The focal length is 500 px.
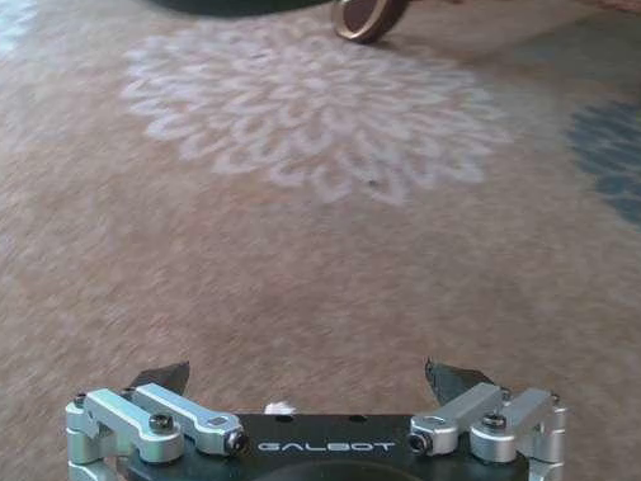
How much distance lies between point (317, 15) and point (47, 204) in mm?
561

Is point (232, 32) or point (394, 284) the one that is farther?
point (232, 32)

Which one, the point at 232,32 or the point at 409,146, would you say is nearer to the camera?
the point at 409,146

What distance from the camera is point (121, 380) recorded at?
0.282 m

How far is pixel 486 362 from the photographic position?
335mm

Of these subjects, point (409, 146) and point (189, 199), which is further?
point (409, 146)

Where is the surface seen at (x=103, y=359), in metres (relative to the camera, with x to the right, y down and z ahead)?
(-0.131, 0.072, 0.289)

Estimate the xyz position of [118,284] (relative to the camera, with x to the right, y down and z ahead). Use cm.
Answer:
(-14.0, 3.1, 33.3)

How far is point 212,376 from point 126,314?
0.074m

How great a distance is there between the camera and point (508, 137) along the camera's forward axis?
22.52 inches

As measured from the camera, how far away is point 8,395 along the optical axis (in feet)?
0.862

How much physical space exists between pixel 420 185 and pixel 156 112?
0.276 meters

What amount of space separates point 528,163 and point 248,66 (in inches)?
13.45

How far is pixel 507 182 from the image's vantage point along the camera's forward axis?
0.503 meters

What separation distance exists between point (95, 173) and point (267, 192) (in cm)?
14.9

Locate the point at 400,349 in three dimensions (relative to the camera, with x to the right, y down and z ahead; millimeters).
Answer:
(53, 73, 332)

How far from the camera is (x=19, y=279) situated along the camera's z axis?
1.056ft

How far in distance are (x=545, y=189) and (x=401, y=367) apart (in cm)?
28.0

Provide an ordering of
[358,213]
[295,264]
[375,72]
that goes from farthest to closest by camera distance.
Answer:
[375,72] > [358,213] > [295,264]

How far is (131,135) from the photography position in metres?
0.468

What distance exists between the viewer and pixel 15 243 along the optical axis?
1.133 feet

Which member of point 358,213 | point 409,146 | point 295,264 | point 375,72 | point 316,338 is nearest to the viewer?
point 316,338

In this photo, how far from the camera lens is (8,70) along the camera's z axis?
0.527 meters
